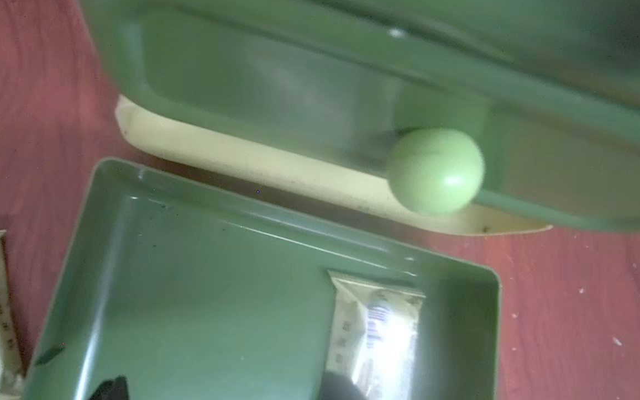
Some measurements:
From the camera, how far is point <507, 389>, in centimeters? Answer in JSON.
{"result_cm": 26.1}
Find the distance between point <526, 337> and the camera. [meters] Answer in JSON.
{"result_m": 0.271}
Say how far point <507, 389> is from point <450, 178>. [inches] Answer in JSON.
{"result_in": 7.9}
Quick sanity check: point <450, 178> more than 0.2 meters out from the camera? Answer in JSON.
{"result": false}
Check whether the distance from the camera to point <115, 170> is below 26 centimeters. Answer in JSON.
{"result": true}
